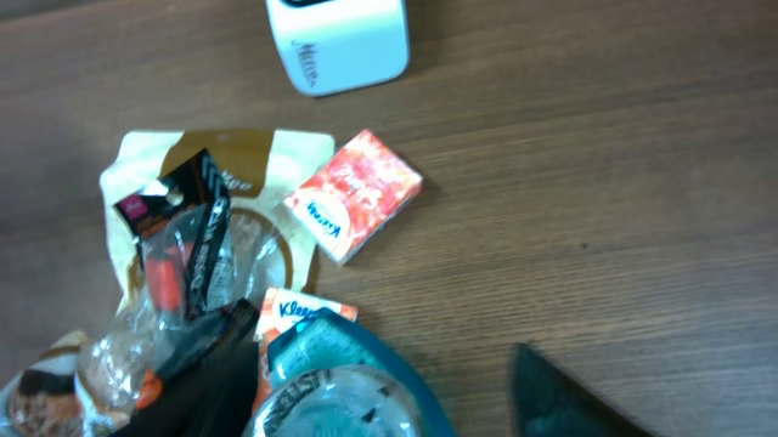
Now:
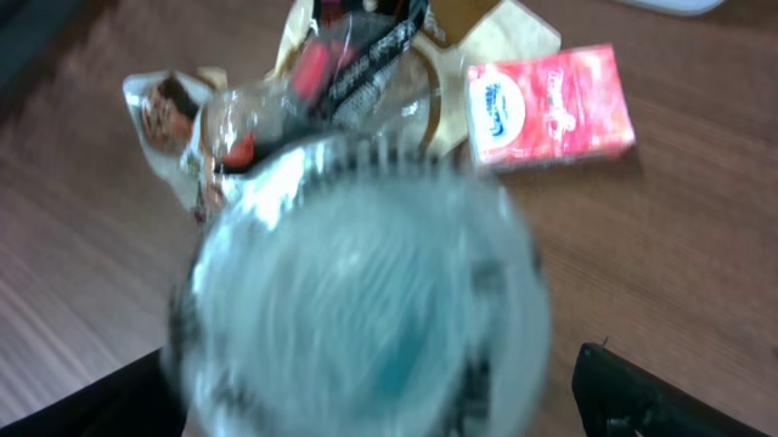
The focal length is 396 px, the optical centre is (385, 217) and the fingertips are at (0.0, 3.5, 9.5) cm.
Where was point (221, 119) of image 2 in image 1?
[104, 371]
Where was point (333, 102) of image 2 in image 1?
[198, 292]
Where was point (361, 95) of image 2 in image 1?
[217, 271]
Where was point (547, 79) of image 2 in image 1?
[341, 176]
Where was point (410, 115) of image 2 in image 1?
[264, 256]
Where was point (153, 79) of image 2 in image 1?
[13, 384]
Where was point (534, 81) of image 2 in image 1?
[334, 182]
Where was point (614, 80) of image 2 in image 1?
[382, 148]
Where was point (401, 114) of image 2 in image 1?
[257, 260]
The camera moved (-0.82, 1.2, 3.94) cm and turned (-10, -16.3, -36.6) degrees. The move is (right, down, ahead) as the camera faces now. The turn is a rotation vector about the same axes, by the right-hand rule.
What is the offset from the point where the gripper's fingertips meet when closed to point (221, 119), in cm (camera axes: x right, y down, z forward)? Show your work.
In image 1: (104, 371)
Lens distortion: small
With the camera's turn undone = (104, 371) rotated by (10, 16.3, 36.6) degrees = (236, 151)
Disparity in y = 151 - 119 = 32 px
Pixels from centre = 151 - 217 = -66 px
Depth = (focal length * move down - pixels from centre * move ahead) / disparity = (396 * 1.2 - (-66) * 3.94) / 32 = (475.2 - (-260.04)) / 32 = 735.24 / 32 = 23.0 cm
Right of the camera = (x - centre x) * depth / focal length = (221 - 385) * 23.0 / 396 = -9.5 cm
Down from the camera = (y - centre y) * depth / focal length = (119 - 217) * 23.0 / 396 = -5.7 cm
From the fingertips = (right, down, depth) - fingertips = (-9.5, -5.7, 23.0) - (0.0, 3.5, 9.5) = (-9.5, -9.2, 13.5) cm
Between the fingers? no
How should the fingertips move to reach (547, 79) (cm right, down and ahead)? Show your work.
In image 1: (341, 176)
Lens distortion: small
With the camera's turn undone = (341, 176) rotated by (10, 16.3, 36.6) degrees = (505, 124)
Disparity in y = 124 - 79 = 45 px
Pixels from centre = 124 - 217 = -93 px
Depth = (focal length * move down - pixels from centre * move ahead) / disparity = (396 * 1.2 - (-93) * 3.94) / 45 = (475.2 - (-366.42)) / 45 = 841.62 / 45 = 18.7 cm
Right of the camera = (x - centre x) * depth / focal length = (547 - 385) * 18.7 / 396 = 7.7 cm
Down from the camera = (y - centre y) * depth / focal length = (79 - 217) * 18.7 / 396 = -6.5 cm
From the fingertips = (right, down, depth) - fingertips = (7.7, -6.5, 18.7) - (0.0, 3.5, 9.5) = (7.7, -10.0, 9.2) cm
Between the fingers? no
